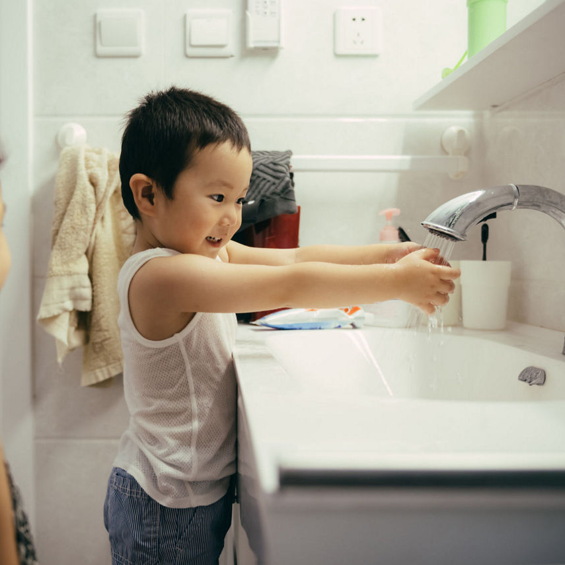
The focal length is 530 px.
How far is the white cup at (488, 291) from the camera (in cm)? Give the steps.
Opposite edges: (485, 260), (485, 330)
Real size across the line of sight ≈ 13.1 cm
Size in the image = 330 − 260 = 70 px
Distance from the camera = focal length × real size / size in the image = 530 × 13.1 / 70 = 99.2 cm
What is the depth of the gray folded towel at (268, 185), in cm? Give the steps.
Opposite edges: (268, 150), (268, 220)
Real size across the line of sight ≈ 14.1 cm
Size in the image = 220 − 150 = 70 px
Distance from the camera = focal length × real size / size in the image = 530 × 14.1 / 70 = 106.8 cm
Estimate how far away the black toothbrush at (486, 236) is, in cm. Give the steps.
Opposite edges: (492, 212), (482, 260)
Real size across the line of sight ≈ 10.2 cm
Size in the image = √((492 − 482)² + (260 − 212)²) = 49 px
Distance from the camera = focal length × real size / size in the image = 530 × 10.2 / 49 = 110.3 cm
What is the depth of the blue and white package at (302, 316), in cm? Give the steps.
Opposite edges: (255, 321), (365, 316)
Real size across the line of sight ≈ 21.0 cm
Size in the image = √((365 − 255)² + (321 − 316)²) = 110 px
Distance from the camera = focal length × real size / size in the image = 530 × 21.0 / 110 = 101.2 cm
